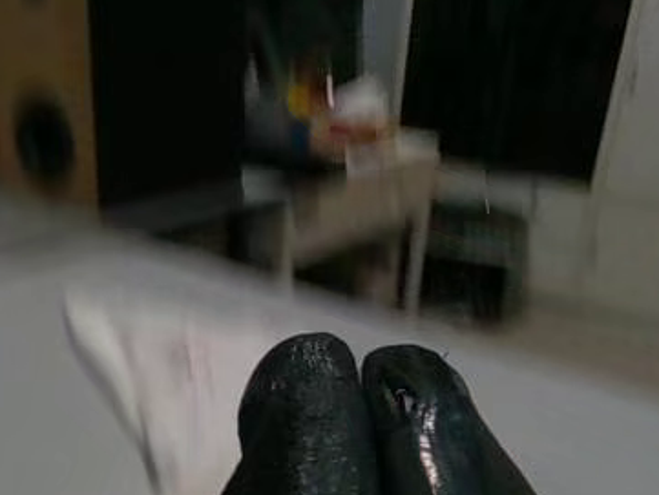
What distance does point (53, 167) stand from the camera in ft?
2.857

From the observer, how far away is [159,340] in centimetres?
55.3

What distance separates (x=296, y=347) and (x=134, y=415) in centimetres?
41.5

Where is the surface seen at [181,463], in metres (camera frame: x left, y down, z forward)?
(0.084, 0.124, 0.414)

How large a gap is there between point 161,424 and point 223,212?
1.795ft

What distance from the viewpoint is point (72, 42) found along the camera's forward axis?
0.822 m

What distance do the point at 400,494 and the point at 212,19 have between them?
2.985ft

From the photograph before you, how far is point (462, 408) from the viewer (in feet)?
0.254

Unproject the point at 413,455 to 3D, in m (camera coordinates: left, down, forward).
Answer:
(-0.008, 0.020, 0.070)

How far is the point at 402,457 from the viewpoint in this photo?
0.070 meters

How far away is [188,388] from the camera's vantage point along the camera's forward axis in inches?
19.52

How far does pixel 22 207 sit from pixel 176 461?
596 millimetres

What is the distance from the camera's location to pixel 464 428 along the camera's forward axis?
0.240ft

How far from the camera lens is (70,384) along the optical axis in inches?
20.38

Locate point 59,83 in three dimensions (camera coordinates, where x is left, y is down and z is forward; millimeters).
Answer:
(303, -183, 841)

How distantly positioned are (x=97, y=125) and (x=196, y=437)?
1.611ft

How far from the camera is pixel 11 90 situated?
0.879m

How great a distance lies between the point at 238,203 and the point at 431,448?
3.107 feet
